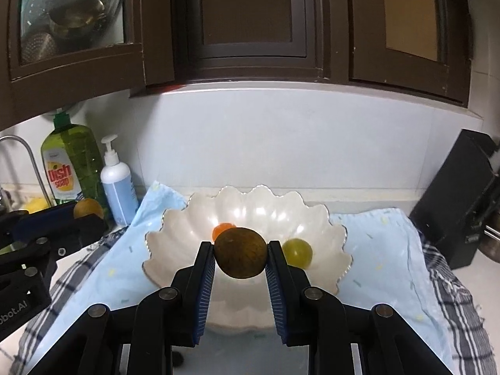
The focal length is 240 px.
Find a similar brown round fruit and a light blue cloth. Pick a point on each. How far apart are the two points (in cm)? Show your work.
Similar brown round fruit: at (239, 248), depth ≈ 10.8 cm
Light blue cloth: at (389, 271), depth ≈ 31.4 cm
Offset across the image ≈ 26.5 cm
Depth offset = 31.4 - 10.8 = 20.6 cm
Total distance = sqrt(offset across the image^2 + depth offset^2) = sqrt(26.5^2 + 20.6^2) = 33.6 cm
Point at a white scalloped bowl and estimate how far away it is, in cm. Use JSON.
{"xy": [239, 302], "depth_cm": 28.8}
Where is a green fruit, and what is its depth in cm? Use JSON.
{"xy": [298, 251], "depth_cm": 31.7}
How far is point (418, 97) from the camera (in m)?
0.382
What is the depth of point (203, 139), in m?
0.421
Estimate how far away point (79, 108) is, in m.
0.403
